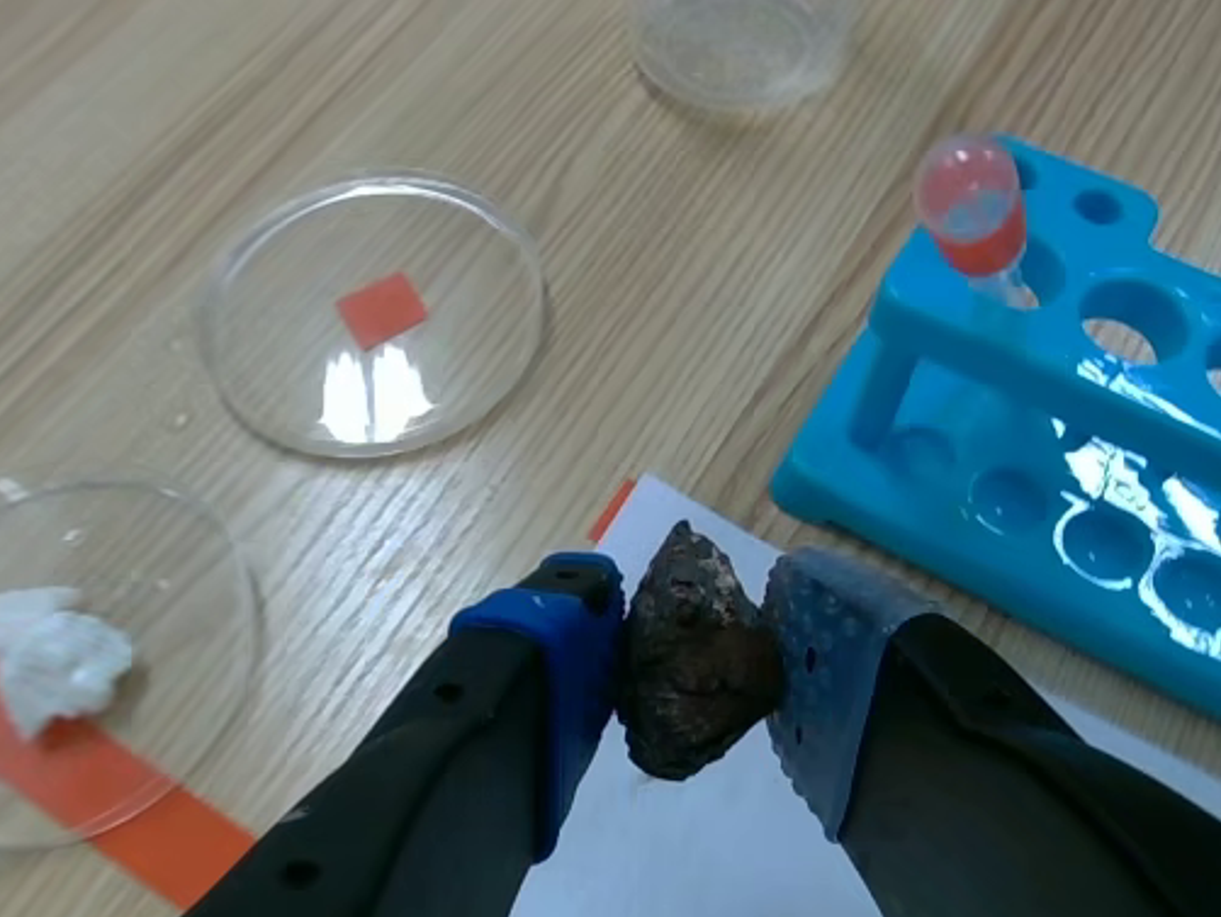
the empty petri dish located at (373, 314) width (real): 9.3 centimetres
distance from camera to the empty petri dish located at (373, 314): 25.7 centimetres
